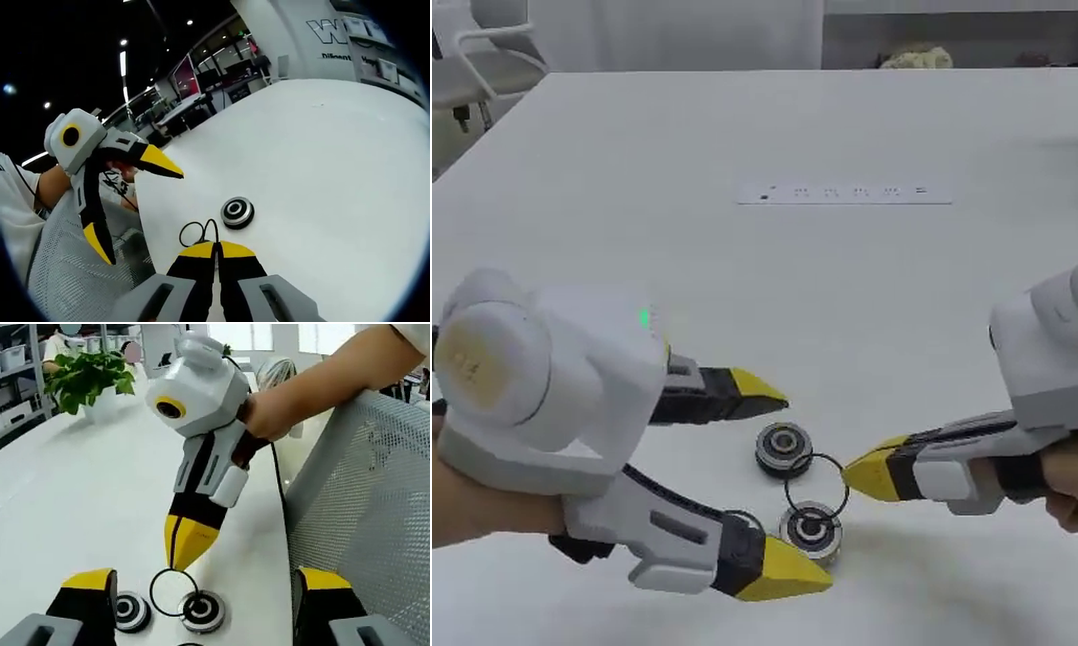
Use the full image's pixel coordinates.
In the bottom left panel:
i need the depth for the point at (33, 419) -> about 182.4 centimetres
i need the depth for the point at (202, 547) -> about 17.2 centimetres
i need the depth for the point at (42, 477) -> about 42.4 centimetres
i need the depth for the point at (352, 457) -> about 21.2 centimetres
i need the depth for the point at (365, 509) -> about 17.9 centimetres
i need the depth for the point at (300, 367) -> about 462.9 centimetres
